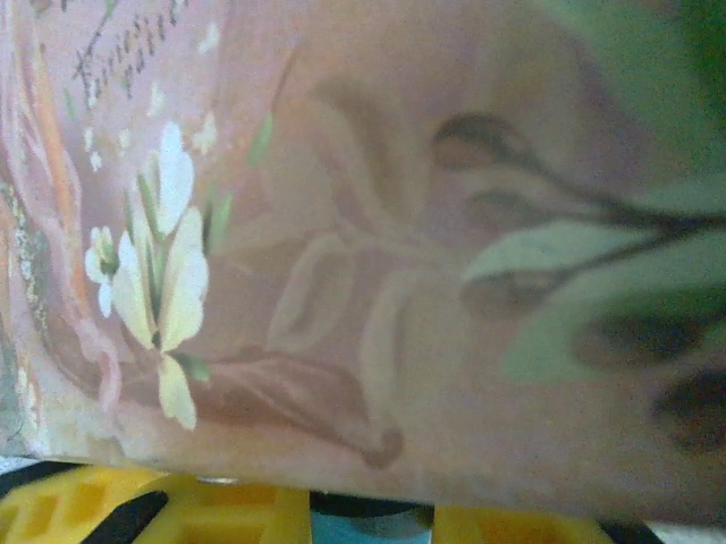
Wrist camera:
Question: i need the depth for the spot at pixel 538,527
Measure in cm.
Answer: 5.4 centimetres from the camera.

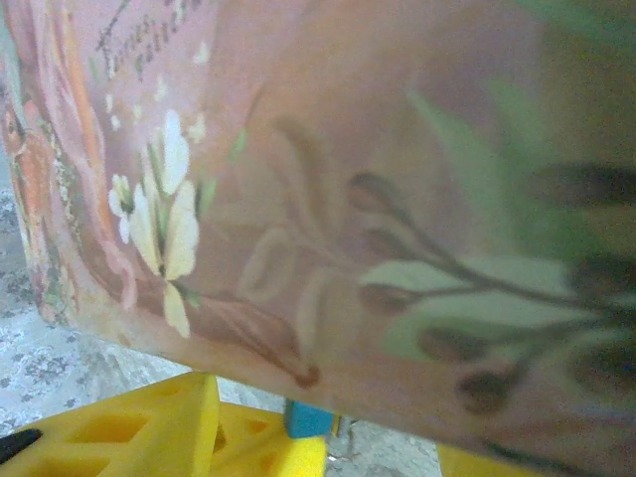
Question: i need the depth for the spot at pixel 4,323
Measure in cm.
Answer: 52.4 centimetres from the camera.

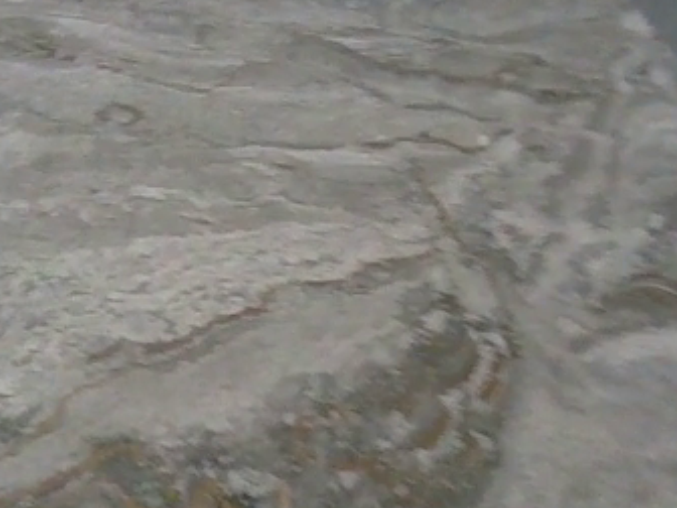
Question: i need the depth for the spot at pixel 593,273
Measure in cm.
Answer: 24.8 centimetres from the camera.

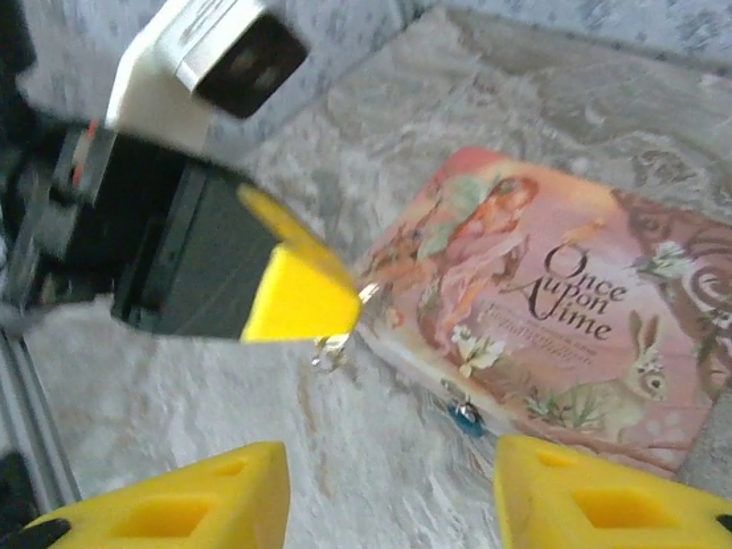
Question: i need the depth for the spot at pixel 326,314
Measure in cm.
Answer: 18.0 centimetres from the camera.

